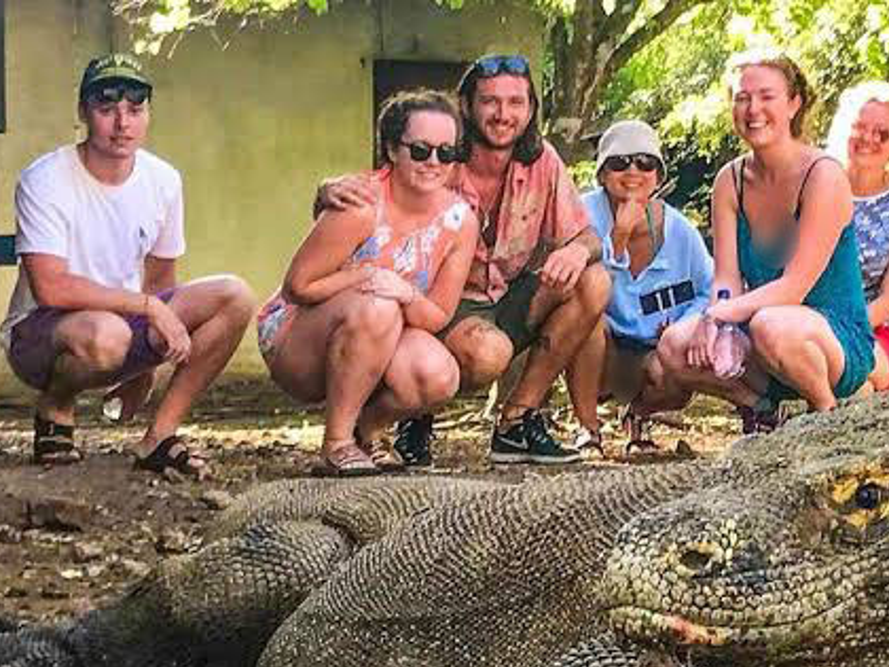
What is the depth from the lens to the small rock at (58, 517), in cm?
564.5
